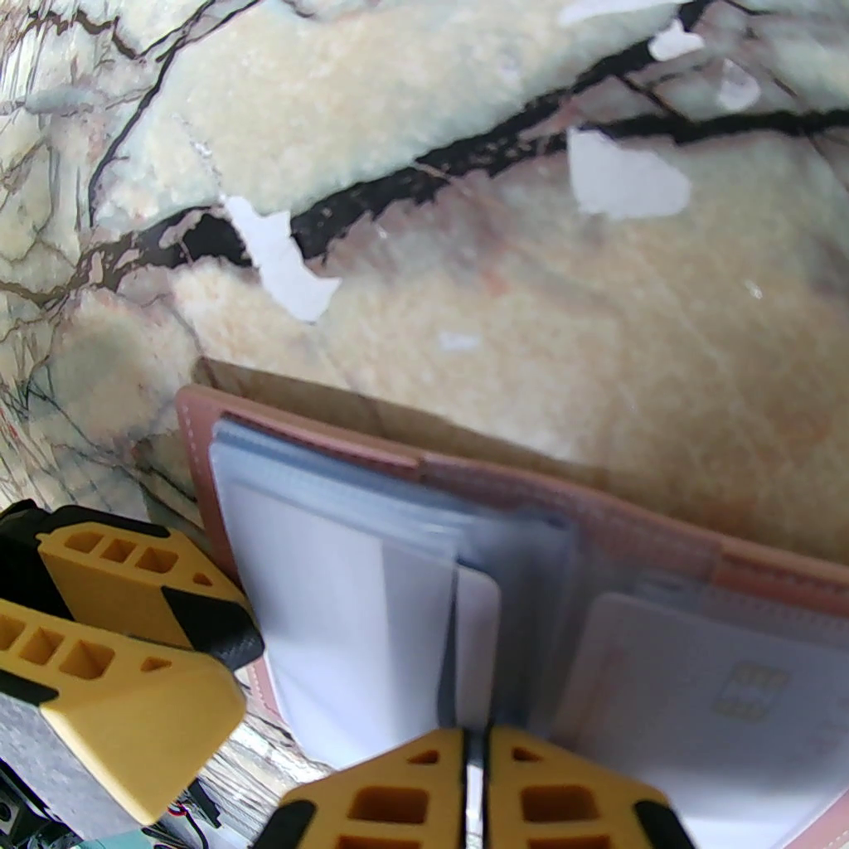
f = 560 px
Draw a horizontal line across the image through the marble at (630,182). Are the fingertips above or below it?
below
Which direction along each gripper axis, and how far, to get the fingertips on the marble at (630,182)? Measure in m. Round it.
right 0.02 metres, up 0.08 metres, forward 0.01 metres
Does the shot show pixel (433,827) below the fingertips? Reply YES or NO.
YES
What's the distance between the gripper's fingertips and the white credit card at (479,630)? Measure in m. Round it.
0.02 metres
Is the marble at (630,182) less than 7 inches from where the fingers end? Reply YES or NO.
YES
